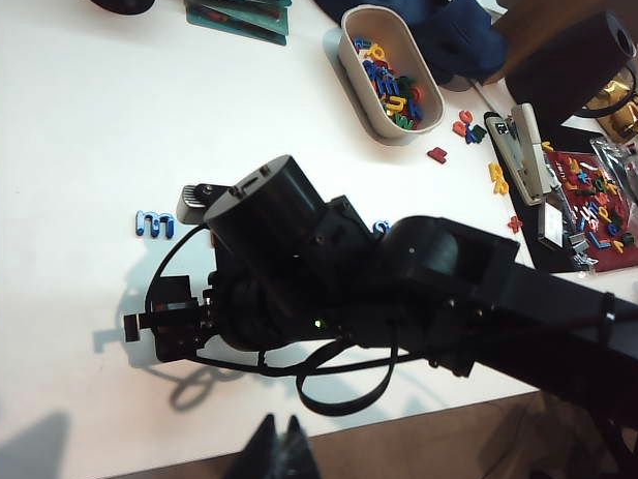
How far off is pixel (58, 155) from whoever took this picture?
About 17.0in.
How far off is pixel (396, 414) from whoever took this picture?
About 19.6in.
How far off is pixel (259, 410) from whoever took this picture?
About 17.0in.
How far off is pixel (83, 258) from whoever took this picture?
About 16.1in.
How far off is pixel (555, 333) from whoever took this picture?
About 8.1in.
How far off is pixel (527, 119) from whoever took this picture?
About 28.5in.
